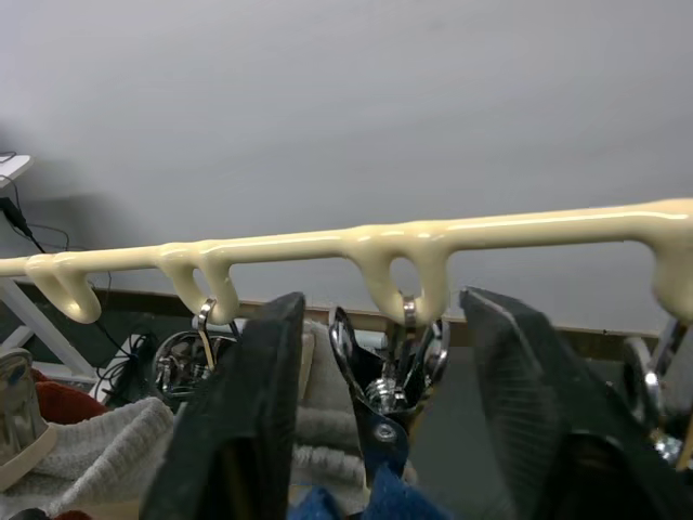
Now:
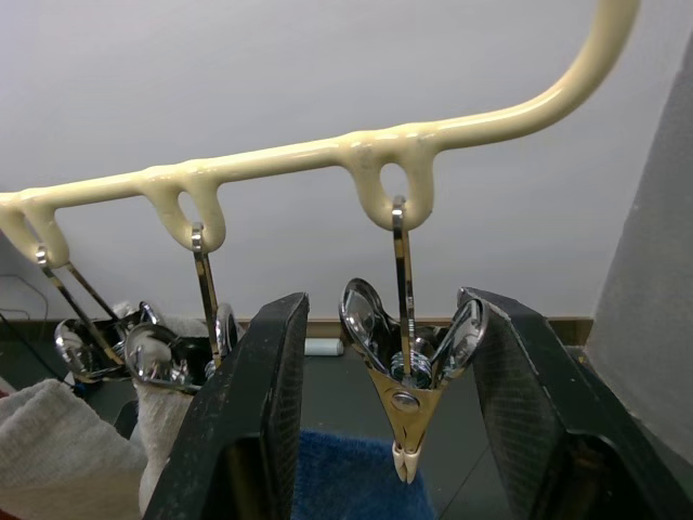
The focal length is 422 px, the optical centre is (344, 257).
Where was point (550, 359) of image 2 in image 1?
on the gripper
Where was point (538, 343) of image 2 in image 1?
on the gripper
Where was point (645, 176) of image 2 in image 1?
out of view
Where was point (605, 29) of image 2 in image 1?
moved
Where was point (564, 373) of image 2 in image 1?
on the gripper
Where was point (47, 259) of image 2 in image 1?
moved
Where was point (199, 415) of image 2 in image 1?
on the gripper
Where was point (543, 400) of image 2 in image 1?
on the gripper
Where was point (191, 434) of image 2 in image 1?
on the gripper
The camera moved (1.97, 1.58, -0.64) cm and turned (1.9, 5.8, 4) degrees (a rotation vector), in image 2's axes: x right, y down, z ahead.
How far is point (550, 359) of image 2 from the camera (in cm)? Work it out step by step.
In image 1: it moves with the camera, so can't triangulate
Depth by eye ≈ 6.9 cm
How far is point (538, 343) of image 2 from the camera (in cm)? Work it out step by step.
In image 1: it moves with the camera, so can't triangulate
Depth by eye ≈ 7.2 cm
